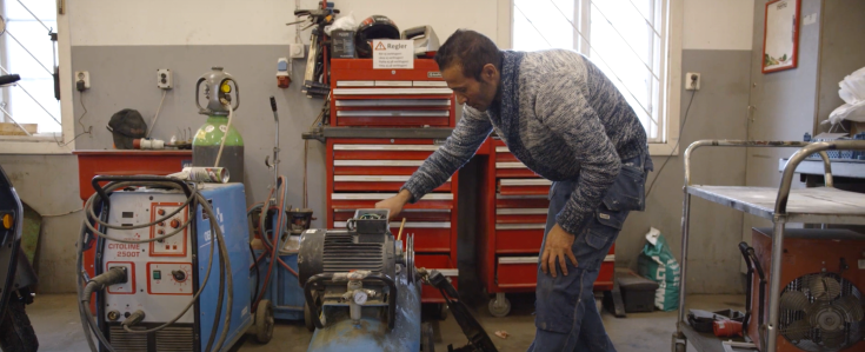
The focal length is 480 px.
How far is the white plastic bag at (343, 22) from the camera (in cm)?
281.4
